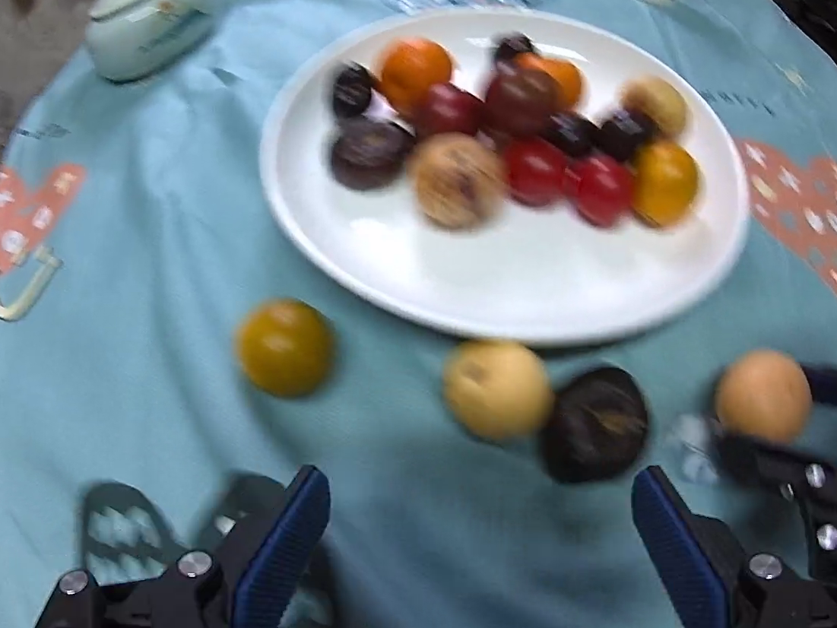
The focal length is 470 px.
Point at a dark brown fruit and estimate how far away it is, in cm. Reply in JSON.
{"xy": [595, 424], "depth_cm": 17.1}
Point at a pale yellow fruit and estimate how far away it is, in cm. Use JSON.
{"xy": [499, 388], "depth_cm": 16.3}
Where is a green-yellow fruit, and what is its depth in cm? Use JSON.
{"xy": [286, 348], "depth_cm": 16.5}
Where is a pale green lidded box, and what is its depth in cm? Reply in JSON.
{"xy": [150, 16], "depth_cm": 23.7}
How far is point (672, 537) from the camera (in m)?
0.089
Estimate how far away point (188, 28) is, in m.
0.273
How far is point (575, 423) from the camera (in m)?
0.171
